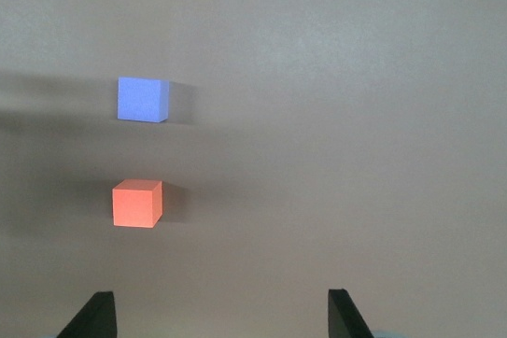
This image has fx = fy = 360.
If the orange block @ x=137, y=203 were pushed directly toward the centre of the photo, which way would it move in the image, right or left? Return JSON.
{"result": "right"}

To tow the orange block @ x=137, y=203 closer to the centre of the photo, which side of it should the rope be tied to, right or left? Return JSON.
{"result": "right"}

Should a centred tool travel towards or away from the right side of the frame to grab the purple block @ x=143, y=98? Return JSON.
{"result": "away from"}

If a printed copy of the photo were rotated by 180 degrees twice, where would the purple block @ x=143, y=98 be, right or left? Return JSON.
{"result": "left"}

